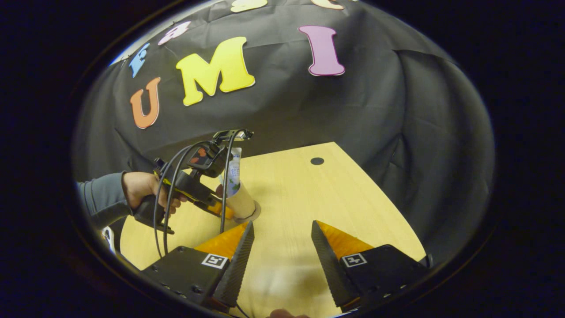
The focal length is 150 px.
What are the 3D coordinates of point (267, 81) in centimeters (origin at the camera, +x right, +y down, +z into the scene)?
(-6.3, -36.6, 46.2)

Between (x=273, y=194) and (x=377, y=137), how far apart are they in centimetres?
65.0

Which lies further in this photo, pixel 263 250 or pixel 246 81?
pixel 246 81

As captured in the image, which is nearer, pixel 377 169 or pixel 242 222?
pixel 242 222

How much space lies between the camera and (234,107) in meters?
0.51

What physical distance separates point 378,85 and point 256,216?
81.9 cm

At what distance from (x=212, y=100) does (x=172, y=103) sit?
0.23 metres

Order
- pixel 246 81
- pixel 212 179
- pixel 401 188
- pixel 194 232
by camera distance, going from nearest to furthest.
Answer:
pixel 194 232
pixel 246 81
pixel 212 179
pixel 401 188

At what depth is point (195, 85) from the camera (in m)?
0.43

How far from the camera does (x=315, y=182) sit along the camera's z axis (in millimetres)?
436

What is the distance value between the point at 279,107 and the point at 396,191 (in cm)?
94.1

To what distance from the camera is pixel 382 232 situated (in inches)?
9.08

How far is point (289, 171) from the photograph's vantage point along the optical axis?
51.1cm

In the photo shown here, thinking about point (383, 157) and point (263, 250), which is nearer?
point (263, 250)

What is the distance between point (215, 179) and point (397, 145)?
1031 millimetres

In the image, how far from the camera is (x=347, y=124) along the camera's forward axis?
23.50 inches

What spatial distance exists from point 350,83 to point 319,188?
0.53 m

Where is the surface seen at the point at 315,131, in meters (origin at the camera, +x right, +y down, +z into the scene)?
(0.144, -0.161, 0.609)

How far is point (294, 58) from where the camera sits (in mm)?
414

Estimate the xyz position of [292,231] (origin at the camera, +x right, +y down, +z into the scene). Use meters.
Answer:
(0.020, 0.184, 0.300)

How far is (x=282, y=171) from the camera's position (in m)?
0.52

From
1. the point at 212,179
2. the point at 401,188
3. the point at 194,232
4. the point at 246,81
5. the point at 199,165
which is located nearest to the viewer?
the point at 199,165

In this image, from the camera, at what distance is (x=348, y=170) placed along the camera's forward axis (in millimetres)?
451
